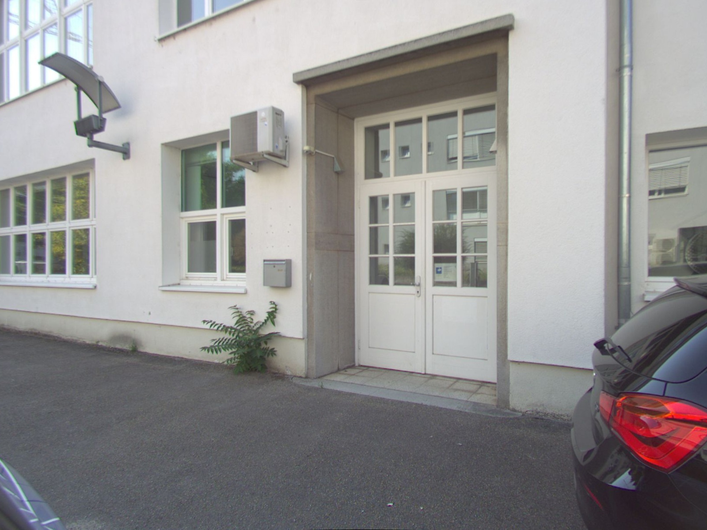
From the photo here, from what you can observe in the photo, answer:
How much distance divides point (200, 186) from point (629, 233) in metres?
6.12

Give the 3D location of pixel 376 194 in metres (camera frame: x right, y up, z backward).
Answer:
(0.31, 0.90, -5.78)

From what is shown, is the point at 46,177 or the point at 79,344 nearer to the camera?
the point at 79,344

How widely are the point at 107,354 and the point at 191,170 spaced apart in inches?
126

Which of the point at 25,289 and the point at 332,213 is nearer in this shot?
the point at 332,213

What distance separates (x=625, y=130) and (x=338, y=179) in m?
3.13

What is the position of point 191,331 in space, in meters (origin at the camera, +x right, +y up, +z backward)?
(-2.29, -0.91, -6.30)

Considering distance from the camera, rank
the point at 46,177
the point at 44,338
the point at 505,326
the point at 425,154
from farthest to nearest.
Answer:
the point at 46,177, the point at 44,338, the point at 425,154, the point at 505,326

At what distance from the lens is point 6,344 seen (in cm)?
788

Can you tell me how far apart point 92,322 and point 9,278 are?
3883mm

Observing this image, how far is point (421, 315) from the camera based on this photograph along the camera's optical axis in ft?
17.5

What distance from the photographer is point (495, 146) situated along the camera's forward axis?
14.6 feet

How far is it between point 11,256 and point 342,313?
918cm

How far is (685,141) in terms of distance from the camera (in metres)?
4.12

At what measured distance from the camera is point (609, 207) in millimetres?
3549

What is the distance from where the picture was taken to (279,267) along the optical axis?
5.26m

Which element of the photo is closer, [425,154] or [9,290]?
[425,154]

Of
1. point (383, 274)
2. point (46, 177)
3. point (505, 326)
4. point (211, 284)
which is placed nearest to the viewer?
point (505, 326)

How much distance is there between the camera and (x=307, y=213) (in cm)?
525

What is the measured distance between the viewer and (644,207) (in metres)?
3.90

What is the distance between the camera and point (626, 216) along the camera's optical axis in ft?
12.6

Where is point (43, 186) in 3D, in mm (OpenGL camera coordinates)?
(-6739, 1665, -9740)

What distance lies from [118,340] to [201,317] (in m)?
2.15
